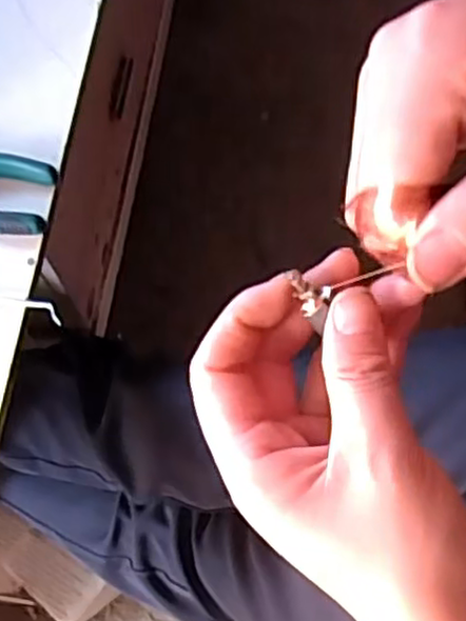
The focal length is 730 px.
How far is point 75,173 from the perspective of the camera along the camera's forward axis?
897mm

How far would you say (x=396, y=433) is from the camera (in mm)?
223

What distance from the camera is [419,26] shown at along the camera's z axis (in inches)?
8.45

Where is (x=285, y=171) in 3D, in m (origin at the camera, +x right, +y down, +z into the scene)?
(0.073, -0.181, 1.087)

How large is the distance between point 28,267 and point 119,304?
0.454 metres

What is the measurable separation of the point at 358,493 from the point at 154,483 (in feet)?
1.192

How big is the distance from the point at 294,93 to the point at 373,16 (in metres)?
0.206

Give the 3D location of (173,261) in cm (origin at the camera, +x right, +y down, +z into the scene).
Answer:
(-7.8, -5.4, 99.2)

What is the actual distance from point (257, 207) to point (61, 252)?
0.996 ft

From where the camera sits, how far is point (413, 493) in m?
0.213

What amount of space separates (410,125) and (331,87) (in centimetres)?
101.6

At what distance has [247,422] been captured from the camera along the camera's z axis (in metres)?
0.239

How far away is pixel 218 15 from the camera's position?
3.875ft

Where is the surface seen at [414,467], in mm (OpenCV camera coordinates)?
(56, 49, 218)

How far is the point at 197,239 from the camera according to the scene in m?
0.998

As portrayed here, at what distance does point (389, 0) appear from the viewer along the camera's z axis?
1266 mm

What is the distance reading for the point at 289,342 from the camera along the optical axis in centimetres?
26.3
